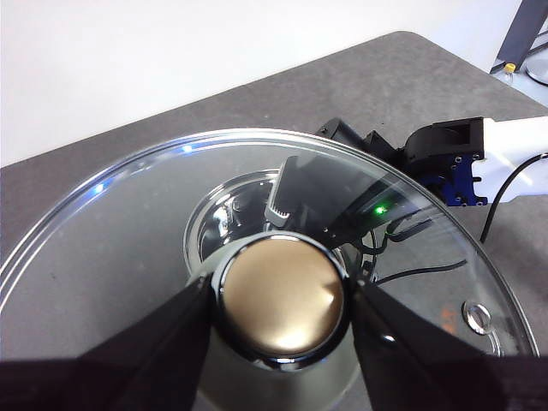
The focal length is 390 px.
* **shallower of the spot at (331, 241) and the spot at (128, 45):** spot at (331, 241)
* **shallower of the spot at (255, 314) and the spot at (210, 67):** spot at (255, 314)
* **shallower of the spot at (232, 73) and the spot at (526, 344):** spot at (526, 344)
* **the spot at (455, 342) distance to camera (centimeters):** 8.5
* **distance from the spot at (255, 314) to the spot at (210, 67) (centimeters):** 82.2
